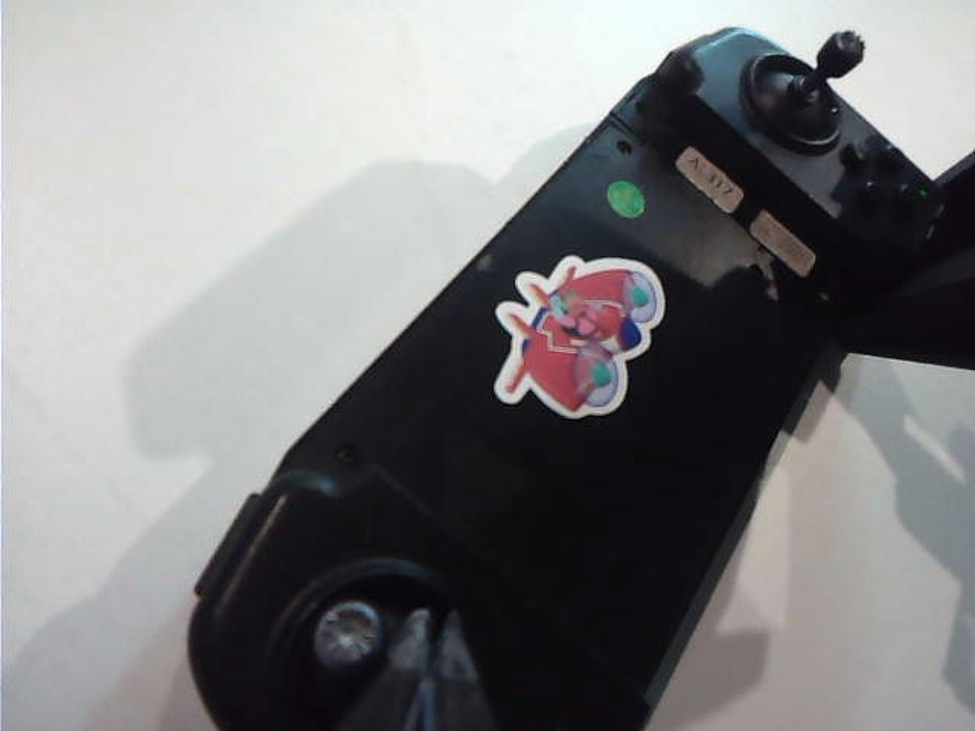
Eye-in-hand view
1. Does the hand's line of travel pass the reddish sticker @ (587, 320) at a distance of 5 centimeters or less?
yep
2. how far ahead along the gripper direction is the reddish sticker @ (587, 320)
approx. 72 millimeters
